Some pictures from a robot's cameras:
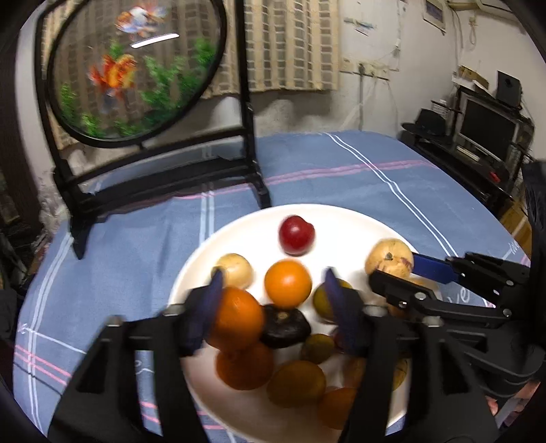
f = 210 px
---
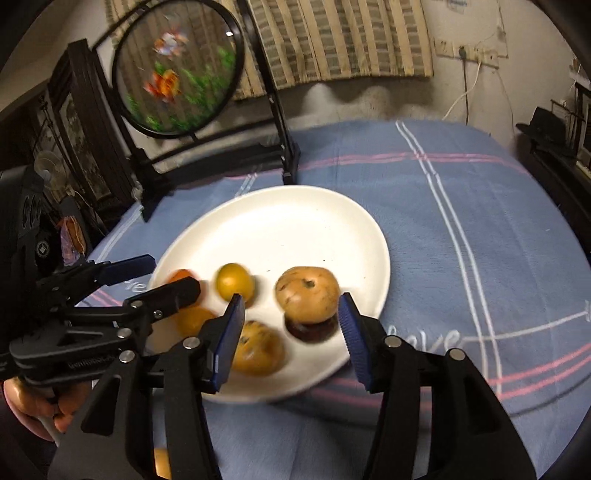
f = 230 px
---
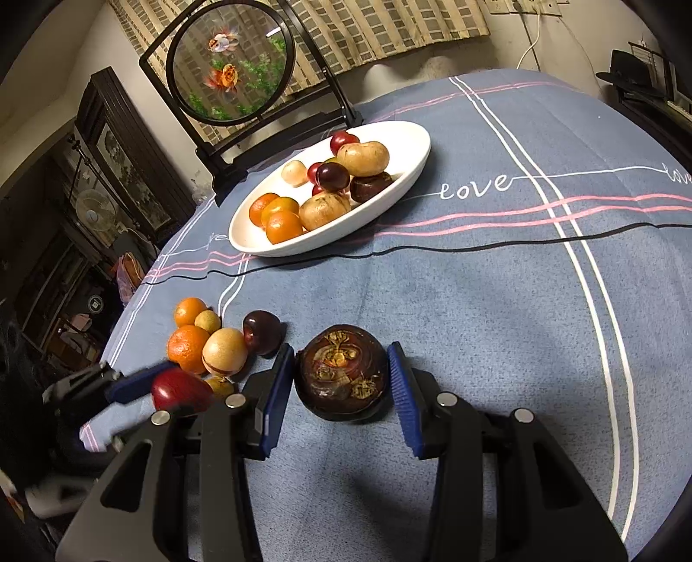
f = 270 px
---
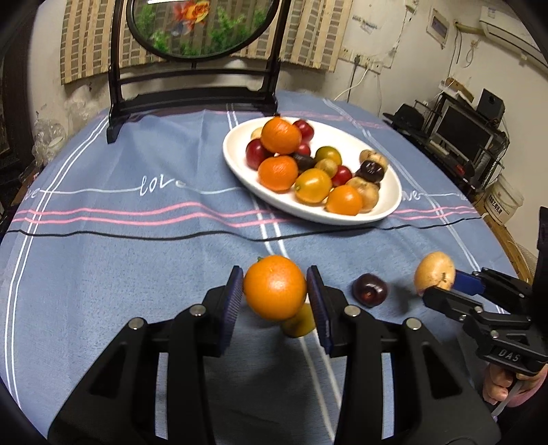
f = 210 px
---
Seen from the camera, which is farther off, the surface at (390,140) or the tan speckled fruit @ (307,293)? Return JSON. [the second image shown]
{"answer": "surface at (390,140)"}
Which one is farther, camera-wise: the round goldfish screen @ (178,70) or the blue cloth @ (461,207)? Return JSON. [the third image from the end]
{"answer": "round goldfish screen"}
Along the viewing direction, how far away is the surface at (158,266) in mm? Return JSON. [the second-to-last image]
{"answer_mm": 469}
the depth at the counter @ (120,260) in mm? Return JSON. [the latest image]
{"answer_mm": 147}
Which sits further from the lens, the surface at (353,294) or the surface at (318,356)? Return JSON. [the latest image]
{"answer": "surface at (353,294)"}
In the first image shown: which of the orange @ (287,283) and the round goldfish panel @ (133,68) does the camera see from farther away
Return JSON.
{"answer": "round goldfish panel"}
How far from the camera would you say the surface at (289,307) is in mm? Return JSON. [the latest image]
{"answer_mm": 108}
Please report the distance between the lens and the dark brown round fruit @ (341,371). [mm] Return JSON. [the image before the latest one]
{"answer_mm": 106}
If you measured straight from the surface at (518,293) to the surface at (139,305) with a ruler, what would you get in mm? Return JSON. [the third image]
{"answer_mm": 570}
